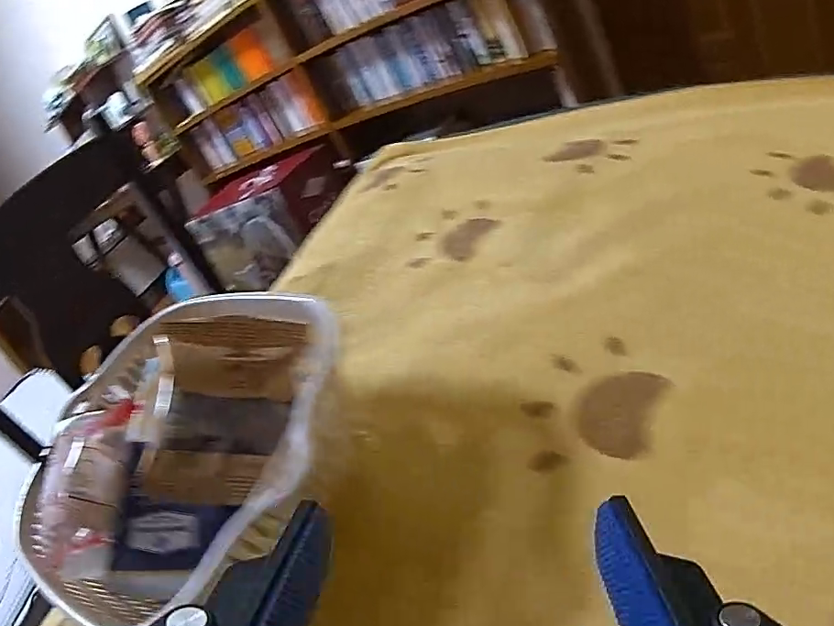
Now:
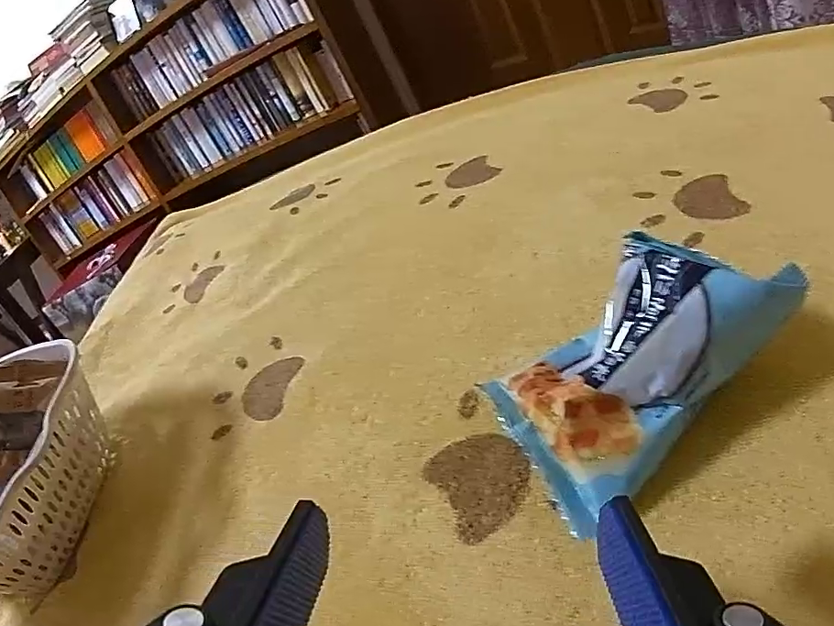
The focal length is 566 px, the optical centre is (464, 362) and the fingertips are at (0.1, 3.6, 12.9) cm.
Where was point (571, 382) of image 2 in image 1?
out of view
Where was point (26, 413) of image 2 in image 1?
[248, 400]
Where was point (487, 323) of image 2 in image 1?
out of view
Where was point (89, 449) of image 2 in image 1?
[334, 454]
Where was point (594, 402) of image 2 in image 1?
out of view
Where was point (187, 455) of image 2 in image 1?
[490, 485]
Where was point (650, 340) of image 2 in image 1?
out of view
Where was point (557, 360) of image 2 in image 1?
out of view
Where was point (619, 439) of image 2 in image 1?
out of view
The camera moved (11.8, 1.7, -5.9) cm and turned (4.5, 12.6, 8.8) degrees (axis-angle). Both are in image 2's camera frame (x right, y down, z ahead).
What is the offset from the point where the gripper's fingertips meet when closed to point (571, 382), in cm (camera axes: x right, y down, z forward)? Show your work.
In image 1: out of view, so can't triangulate
Depth ≈ 17.3 cm
Right of the camera = (x - centre x) · depth / focal length = (571 - 464) · 17.3 / 566 = 3.3 cm
Down from the camera = (y - centre y) · depth / focal length = (382 - 362) · 17.3 / 566 = 0.6 cm
From the fingertips = (right, down, depth) - fingertips = (3.3, 0.6, 17.3) - (0.1, 3.6, 12.9) = (3.2, -3.0, 4.4) cm
If I closed now, would that point be between the fingertips? no
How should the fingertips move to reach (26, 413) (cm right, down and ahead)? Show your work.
In image 1: (248, 400)
Lens distortion: too large to triangulate
Depth ≈ 23.6 cm
Right of the camera ≈ -23.6 cm
Down from the camera ≈ 2.8 cm
From the fingertips = (right, down, depth) - fingertips = (-23.6, 2.8, 23.6) - (0.1, 3.6, 12.9) = (-23.7, -0.8, 10.7) cm
If I closed now, would that point be between the fingertips? no
